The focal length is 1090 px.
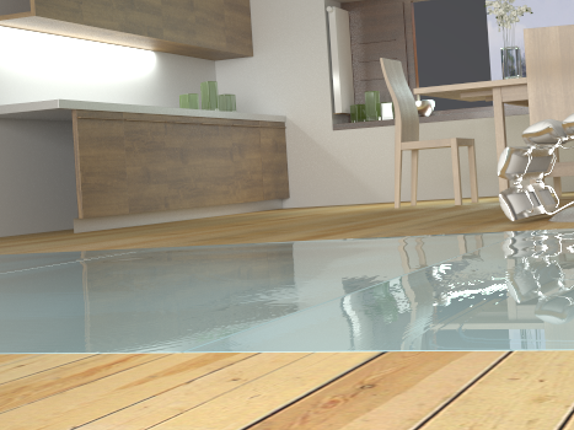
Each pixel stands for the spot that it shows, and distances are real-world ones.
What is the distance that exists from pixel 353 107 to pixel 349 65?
0.43m

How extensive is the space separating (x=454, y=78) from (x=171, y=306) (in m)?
7.50

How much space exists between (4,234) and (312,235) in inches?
125

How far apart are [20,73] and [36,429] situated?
641cm

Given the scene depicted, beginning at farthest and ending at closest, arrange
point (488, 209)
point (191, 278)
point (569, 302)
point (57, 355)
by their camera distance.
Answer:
point (488, 209), point (191, 278), point (569, 302), point (57, 355)

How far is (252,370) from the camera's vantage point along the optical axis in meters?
1.30

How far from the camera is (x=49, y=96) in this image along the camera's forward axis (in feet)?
24.5

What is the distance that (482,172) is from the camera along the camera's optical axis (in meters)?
8.77

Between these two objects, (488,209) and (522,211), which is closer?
(522,211)

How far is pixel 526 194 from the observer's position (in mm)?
4198

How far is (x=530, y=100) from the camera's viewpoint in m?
6.27

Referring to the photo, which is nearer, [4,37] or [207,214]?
[4,37]

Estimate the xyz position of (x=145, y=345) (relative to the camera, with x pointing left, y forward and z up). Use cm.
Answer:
(20, 157, -18)

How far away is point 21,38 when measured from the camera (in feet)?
23.7

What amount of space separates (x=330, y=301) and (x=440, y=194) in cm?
707

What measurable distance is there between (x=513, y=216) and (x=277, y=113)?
5512 millimetres

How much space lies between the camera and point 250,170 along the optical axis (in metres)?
8.79

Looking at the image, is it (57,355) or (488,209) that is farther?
(488,209)

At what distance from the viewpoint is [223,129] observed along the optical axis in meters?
8.39

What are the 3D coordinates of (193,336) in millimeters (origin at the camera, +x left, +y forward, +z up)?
(137, 1635, -178)

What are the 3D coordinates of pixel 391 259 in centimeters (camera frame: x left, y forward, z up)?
(-27, 283, -12)

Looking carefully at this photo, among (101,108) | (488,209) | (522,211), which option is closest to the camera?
(522,211)

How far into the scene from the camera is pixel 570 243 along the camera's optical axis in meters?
2.94
